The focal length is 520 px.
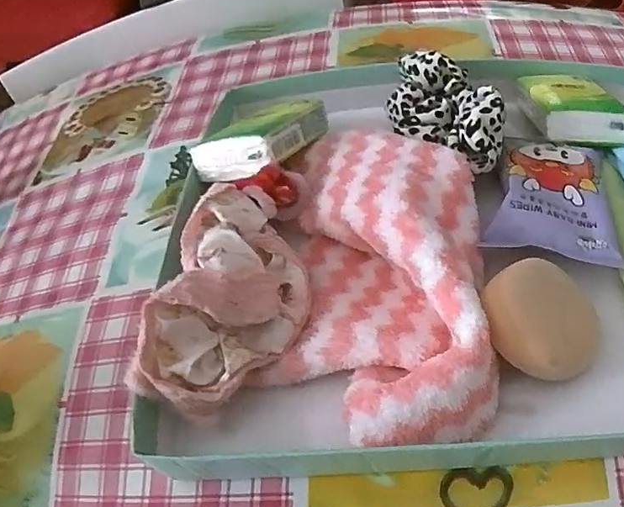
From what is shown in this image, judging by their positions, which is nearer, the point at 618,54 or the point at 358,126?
the point at 358,126

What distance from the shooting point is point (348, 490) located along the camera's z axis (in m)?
0.174

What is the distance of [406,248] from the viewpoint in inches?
7.48

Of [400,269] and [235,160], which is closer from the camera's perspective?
[400,269]

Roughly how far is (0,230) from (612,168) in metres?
0.416

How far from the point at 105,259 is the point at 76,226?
2.05 inches

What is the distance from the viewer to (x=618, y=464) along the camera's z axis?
0.154 meters

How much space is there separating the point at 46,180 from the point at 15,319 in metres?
0.137

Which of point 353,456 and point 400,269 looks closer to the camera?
point 353,456

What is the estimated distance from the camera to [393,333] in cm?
18.5

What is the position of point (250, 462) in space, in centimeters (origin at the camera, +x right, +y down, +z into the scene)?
(-2.3, 7.0, 16.6)

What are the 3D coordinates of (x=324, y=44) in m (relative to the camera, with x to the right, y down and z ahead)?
(0.003, -0.169, 0.391)

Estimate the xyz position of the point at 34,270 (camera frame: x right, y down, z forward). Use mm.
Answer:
(-183, -2, 309)

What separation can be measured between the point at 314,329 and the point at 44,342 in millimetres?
168

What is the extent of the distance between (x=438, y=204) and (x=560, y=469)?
0.374ft

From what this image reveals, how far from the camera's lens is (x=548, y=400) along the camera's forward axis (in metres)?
0.174

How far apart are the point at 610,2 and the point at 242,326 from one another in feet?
1.693

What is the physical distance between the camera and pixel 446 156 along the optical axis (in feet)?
0.731

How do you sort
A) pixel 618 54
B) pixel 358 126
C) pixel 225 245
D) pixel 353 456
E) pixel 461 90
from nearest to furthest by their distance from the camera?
1. pixel 353 456
2. pixel 225 245
3. pixel 461 90
4. pixel 358 126
5. pixel 618 54

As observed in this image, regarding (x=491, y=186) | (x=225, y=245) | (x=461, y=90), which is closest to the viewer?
(x=225, y=245)

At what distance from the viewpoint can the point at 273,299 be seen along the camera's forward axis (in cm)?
19.9

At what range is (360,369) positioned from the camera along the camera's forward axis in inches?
7.41

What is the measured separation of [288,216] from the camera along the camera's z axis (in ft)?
0.806
